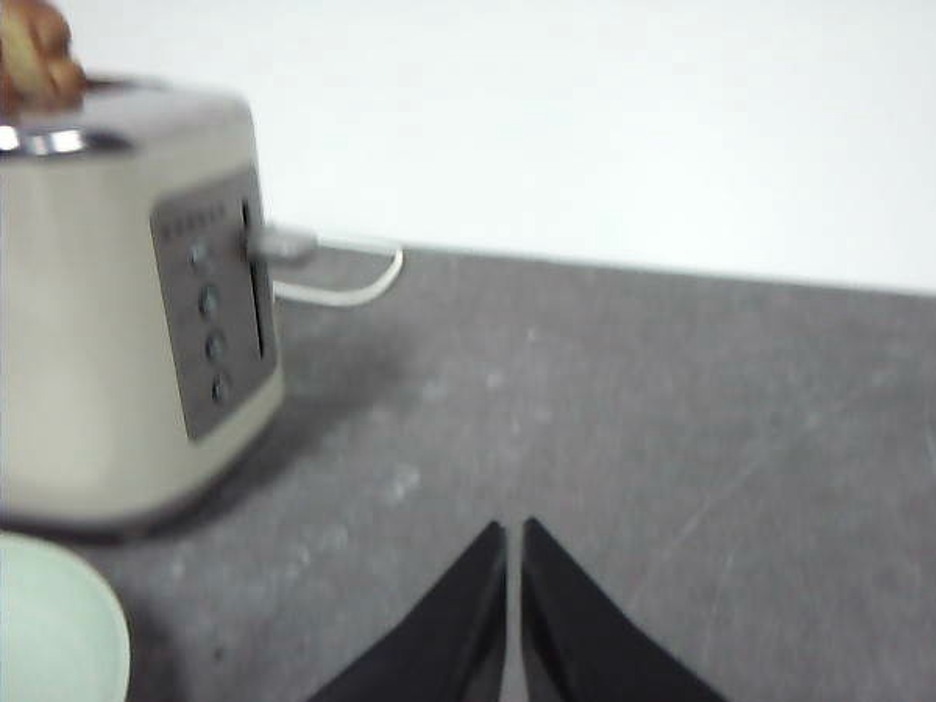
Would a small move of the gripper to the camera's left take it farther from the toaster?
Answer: No.
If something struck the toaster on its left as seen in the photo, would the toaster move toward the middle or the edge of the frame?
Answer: The middle.
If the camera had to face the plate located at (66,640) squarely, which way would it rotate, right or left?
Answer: Left.
